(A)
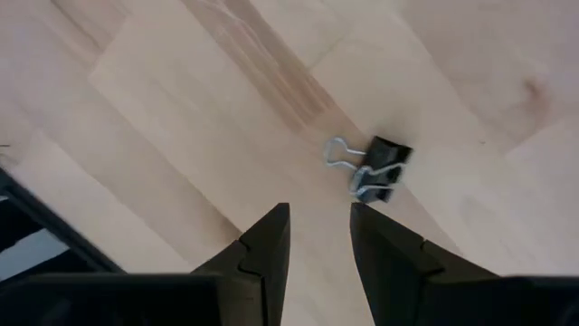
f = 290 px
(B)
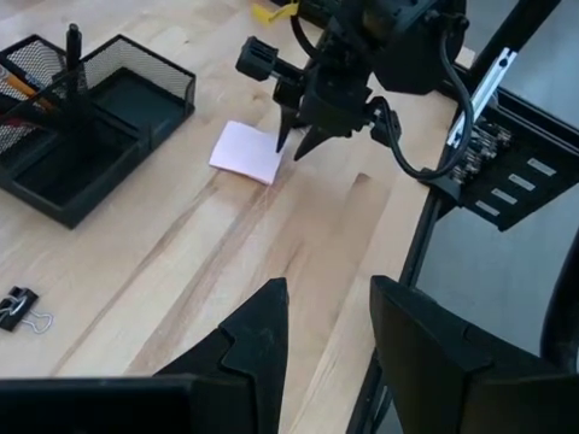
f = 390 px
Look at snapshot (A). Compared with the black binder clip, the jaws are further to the left in the image.
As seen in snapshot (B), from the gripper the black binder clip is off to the left.
